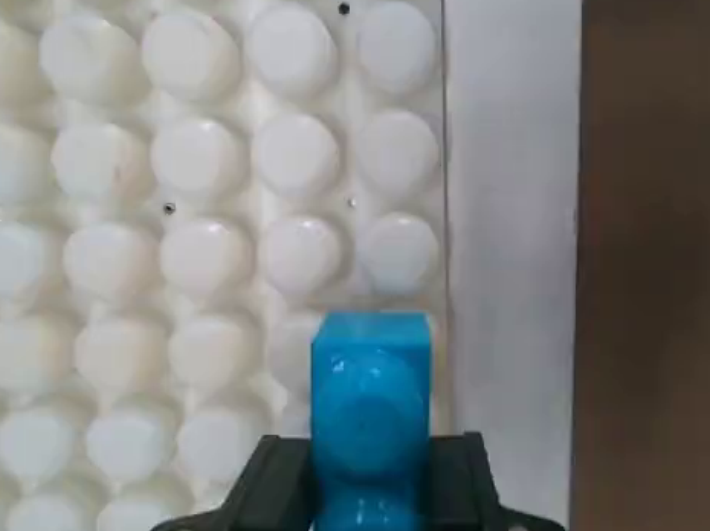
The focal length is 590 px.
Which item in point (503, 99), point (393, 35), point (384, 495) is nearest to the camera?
point (384, 495)

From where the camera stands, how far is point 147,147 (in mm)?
197

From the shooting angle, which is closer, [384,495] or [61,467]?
[384,495]

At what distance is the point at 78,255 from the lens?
0.196m

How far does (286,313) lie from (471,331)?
0.217ft

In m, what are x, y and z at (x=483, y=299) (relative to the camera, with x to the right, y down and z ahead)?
(0.046, 0.012, 0.208)

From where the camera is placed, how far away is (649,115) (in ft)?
0.650

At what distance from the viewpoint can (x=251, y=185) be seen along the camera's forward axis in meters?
0.196

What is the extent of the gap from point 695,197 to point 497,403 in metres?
0.103

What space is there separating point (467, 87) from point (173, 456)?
0.163 meters

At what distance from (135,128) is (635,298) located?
182 millimetres

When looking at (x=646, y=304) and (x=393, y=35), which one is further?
(x=646, y=304)

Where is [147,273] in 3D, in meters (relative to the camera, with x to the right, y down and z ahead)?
(-0.067, 0.003, 0.198)

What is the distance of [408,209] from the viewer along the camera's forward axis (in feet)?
0.620

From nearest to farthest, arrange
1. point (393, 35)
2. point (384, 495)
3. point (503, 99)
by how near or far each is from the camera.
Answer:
point (384, 495)
point (393, 35)
point (503, 99)

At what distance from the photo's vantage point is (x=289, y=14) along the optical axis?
18.0 centimetres

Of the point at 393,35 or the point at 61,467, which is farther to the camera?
the point at 61,467

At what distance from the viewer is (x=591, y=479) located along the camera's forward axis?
0.218m

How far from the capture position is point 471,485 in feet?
0.383

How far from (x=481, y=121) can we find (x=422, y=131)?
0.101ft

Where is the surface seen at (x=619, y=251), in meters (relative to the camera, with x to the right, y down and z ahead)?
(0.095, -0.005, 0.205)

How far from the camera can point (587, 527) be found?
221mm

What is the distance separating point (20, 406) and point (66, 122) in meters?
0.100
